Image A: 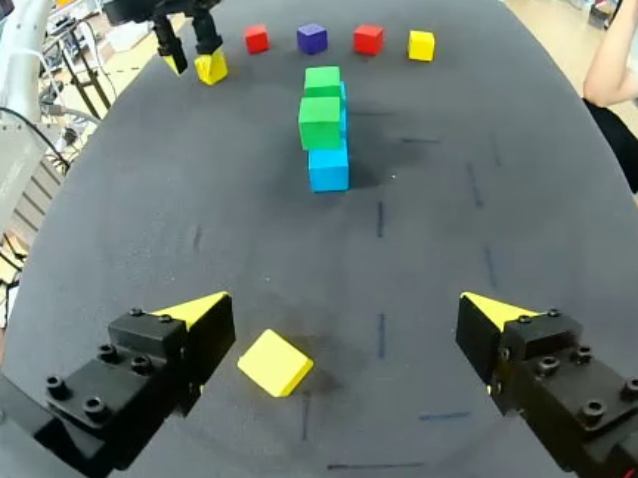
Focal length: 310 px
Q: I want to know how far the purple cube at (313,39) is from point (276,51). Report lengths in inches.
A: 2.4 inches
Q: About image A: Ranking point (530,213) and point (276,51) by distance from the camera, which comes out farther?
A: point (276,51)
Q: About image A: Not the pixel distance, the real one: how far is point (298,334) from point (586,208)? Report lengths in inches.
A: 10.7 inches
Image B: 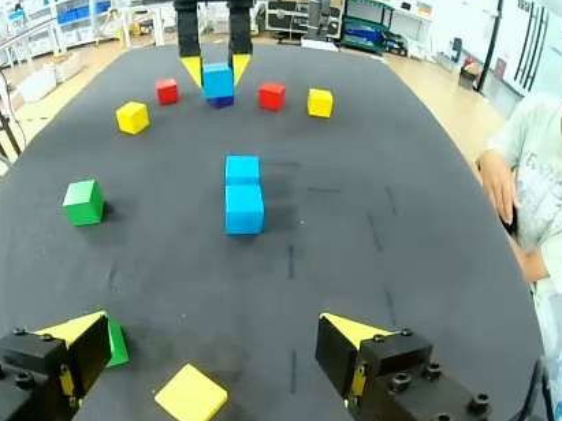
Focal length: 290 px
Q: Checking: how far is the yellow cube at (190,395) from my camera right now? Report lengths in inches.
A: 5.0 inches
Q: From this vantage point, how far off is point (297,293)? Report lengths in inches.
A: 8.5 inches
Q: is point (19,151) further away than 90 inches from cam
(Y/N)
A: N
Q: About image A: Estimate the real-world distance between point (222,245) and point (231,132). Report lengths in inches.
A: 5.1 inches
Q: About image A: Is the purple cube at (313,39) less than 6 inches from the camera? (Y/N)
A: N
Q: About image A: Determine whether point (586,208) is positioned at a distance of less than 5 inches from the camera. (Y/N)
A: N
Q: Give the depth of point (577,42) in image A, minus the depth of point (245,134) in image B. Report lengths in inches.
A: 46.7 inches
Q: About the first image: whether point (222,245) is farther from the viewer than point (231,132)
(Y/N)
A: N
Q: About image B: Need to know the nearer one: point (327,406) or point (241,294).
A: point (327,406)
